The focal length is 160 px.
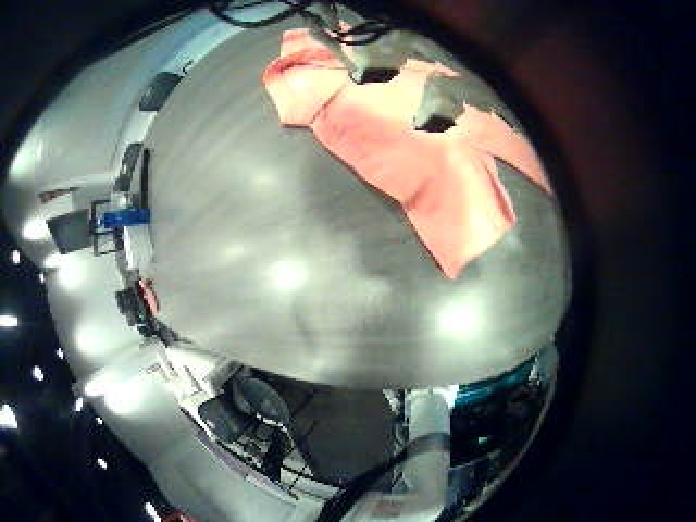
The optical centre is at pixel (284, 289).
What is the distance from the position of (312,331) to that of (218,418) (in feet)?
4.319

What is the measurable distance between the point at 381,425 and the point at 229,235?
1.929 meters

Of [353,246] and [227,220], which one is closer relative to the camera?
[353,246]

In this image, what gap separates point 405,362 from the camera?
19.6 cm

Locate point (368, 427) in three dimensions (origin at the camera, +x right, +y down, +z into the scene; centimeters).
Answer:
(85.7, 138.8, 118.8)

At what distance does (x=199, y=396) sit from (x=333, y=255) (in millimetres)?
2271

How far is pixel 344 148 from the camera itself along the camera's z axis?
0.148 m

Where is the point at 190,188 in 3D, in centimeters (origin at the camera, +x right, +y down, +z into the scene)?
(-24.2, -26.5, 34.5)

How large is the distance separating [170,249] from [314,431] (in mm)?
2392

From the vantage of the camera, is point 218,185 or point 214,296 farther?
point 214,296

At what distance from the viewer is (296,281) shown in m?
0.259

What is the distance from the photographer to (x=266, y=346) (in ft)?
1.132

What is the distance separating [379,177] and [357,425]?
198.8 cm

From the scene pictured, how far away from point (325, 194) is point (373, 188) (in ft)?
0.207

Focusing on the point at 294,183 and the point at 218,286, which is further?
the point at 218,286

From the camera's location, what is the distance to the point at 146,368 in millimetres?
2984

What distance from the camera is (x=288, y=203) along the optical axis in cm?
22.8

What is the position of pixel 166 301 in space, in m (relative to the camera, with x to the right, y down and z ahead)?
(-0.532, 0.054, 0.643)

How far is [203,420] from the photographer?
957 millimetres

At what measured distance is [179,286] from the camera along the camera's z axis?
0.508 metres

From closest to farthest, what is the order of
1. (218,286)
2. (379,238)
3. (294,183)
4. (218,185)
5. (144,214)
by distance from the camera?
(379,238), (294,183), (218,185), (218,286), (144,214)

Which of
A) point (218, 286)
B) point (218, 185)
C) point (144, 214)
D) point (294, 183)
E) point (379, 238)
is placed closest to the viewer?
point (379, 238)

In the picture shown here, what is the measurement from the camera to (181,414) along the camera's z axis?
282.8cm
